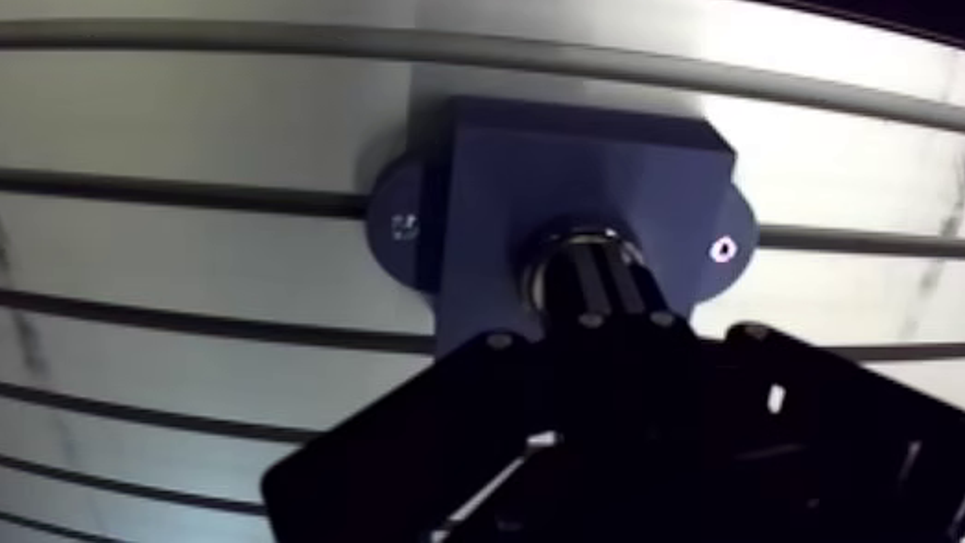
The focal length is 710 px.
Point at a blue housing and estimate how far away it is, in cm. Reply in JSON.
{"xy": [502, 181], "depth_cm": 18.0}
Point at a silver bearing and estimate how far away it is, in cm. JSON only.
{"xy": [582, 241], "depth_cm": 17.5}
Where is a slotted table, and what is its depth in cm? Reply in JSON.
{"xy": [152, 126], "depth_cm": 19.6}
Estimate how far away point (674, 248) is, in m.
0.189
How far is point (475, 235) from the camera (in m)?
0.186
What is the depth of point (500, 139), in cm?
17.4
